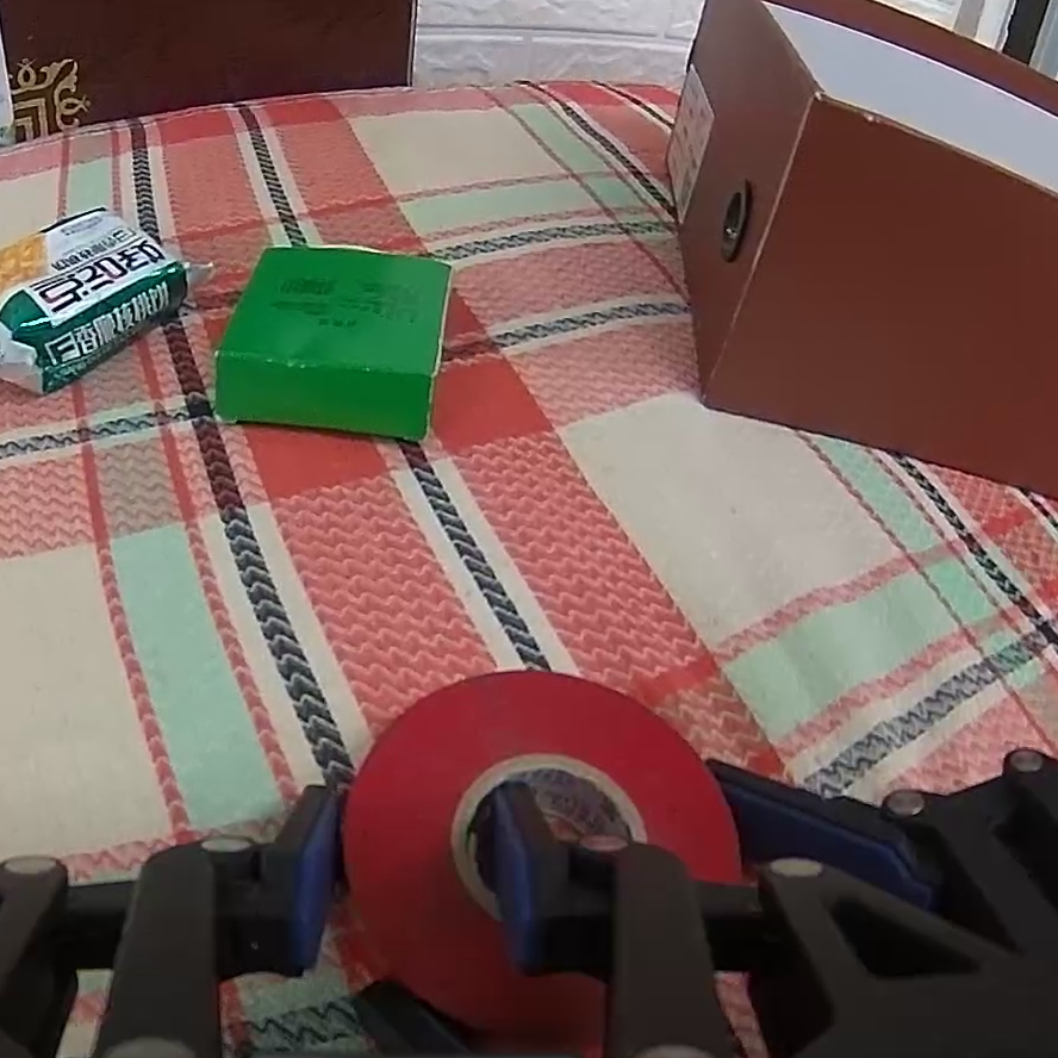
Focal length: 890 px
(1) To push the green-white snack packet @ (69,299) away from the red tape roll, which side of the green-white snack packet @ (69,299) does my hand go on, left or right, from the camera's view?
Solution: right
(2) If a laser dot intended for the red tape roll fell on the green-white snack packet @ (69,299), would the dot be off to the left or right of where it should be?
Solution: left
(3) Pushing the green box @ (337,335) from its left side in the image, would it travel toward the edge or the middle of the photo?
Solution: the middle
